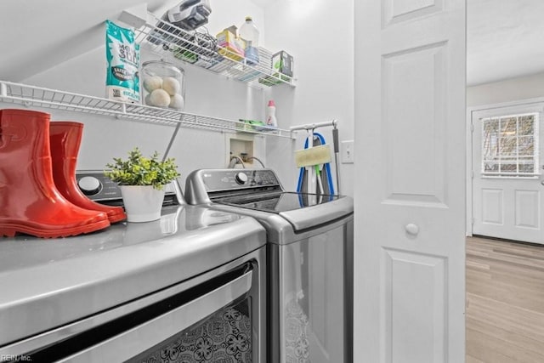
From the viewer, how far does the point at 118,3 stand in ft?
3.02

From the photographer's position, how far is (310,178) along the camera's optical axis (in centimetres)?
170

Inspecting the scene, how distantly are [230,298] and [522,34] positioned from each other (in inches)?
160

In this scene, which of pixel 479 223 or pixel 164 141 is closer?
pixel 164 141

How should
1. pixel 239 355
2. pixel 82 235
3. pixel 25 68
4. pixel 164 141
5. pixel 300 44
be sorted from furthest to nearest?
pixel 300 44
pixel 164 141
pixel 25 68
pixel 239 355
pixel 82 235

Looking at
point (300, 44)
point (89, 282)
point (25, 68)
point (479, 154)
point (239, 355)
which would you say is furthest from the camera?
point (479, 154)

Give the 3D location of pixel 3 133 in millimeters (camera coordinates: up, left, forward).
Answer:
(110, 607, 602)

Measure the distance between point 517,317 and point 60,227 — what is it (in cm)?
293

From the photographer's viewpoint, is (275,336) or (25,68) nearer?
(275,336)

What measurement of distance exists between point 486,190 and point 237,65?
4.71 m

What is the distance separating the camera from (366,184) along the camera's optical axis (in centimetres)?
106

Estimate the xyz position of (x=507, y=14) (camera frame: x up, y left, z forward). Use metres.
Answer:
(1.59, -2.25, 2.54)

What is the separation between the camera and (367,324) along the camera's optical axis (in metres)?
1.06

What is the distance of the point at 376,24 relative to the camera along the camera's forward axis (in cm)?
102

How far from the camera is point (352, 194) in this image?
1622mm

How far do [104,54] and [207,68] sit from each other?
0.55 meters

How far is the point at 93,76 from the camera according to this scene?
3.83 ft

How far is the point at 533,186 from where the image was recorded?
3.92 metres

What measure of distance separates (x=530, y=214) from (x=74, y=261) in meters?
5.44

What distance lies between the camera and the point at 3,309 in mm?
338

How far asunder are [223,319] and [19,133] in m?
0.65

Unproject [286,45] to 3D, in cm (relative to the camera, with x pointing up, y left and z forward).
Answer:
(99, -10, 193)

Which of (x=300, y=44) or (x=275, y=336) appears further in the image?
(x=300, y=44)
